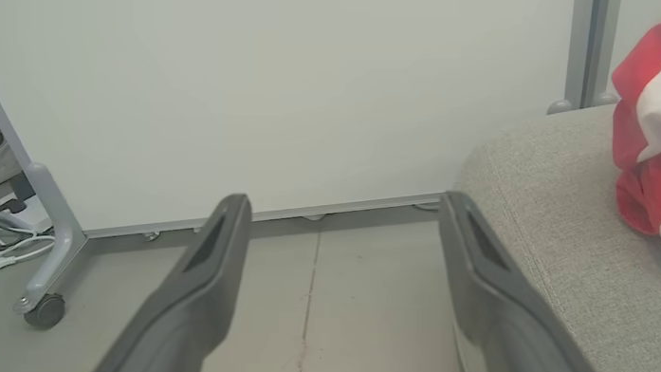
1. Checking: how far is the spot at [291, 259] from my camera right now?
Approximately 93.1 centimetres.
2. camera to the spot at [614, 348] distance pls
Roughly 27.4 centimetres from the viewpoint.
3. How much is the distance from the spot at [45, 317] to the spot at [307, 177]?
Just about 54.3 centimetres.
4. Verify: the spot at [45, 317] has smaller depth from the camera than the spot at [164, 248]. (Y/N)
Y.
